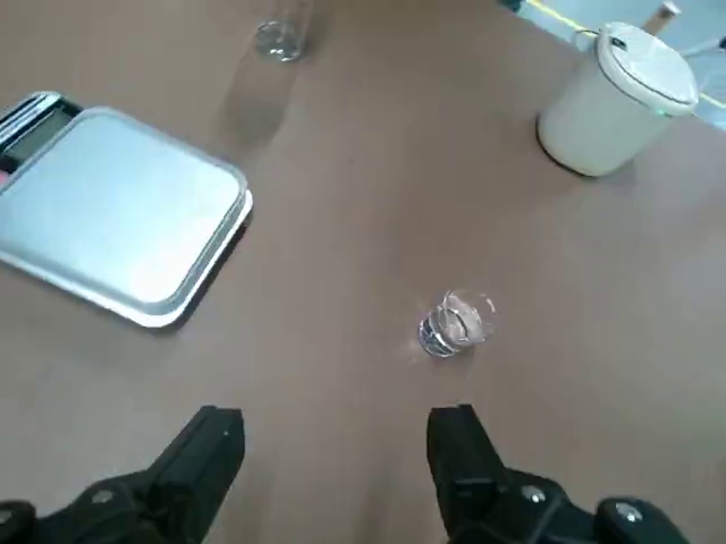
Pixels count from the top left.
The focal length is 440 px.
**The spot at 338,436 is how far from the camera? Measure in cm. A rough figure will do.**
The camera is 34 centimetres from the spot at 338,436.

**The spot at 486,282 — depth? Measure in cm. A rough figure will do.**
Depth: 46 centimetres.

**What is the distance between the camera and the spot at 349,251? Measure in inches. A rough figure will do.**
It's roughly 17 inches from the lens.

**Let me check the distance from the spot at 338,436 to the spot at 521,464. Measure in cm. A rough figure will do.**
Approximately 17 centimetres.

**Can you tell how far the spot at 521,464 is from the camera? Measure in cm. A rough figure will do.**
Maybe 38 centimetres.

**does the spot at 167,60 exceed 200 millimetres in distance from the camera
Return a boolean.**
true

